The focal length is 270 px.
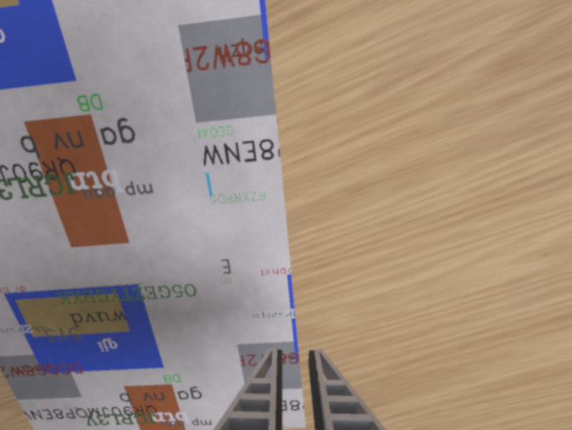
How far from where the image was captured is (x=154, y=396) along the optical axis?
19.1cm

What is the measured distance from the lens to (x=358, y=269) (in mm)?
156

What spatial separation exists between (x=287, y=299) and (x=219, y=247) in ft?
0.171

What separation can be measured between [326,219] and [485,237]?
0.087 m

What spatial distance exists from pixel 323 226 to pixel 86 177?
0.423 feet

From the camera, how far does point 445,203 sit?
0.143 m

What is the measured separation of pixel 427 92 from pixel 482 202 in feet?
0.210

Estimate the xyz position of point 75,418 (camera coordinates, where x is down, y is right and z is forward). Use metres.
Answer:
(0.153, -0.158, 0.200)

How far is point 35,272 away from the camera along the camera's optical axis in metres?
0.160

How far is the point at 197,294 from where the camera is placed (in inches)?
6.42

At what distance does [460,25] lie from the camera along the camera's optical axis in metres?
0.117

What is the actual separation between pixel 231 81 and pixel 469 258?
0.513 ft

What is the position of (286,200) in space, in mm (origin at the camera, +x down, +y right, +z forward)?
(-8, 0, 144)

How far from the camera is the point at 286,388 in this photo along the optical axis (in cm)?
18.6

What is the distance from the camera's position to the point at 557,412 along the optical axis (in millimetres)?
189

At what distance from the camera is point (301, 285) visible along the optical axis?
16.0 cm

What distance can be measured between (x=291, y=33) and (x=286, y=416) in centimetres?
23.8

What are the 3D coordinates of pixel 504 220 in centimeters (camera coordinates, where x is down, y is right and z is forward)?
(0.3, 11.6, 14.5)
